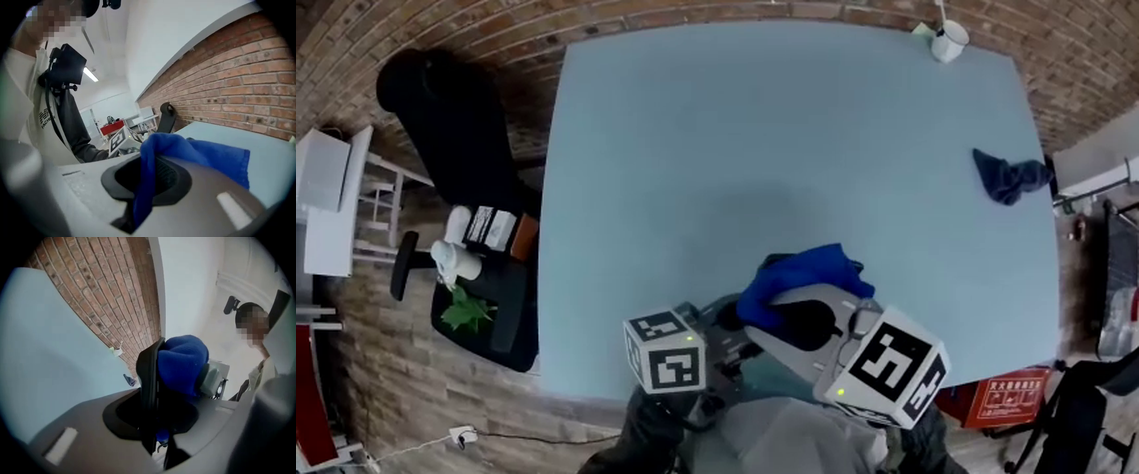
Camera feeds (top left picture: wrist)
### Which is the closer of the two, the point at <92, 65> or the point at <114, 122>?
The point at <92, 65>

### Does the point at <155, 84> sit beyond the 60 cm mark from the camera? True or false?
True

### The point at <96, 134> is how far from the camera?
Roughly 361 cm

### Give me the range from the camera to the point at <110, 129>.
Roughly 340 cm

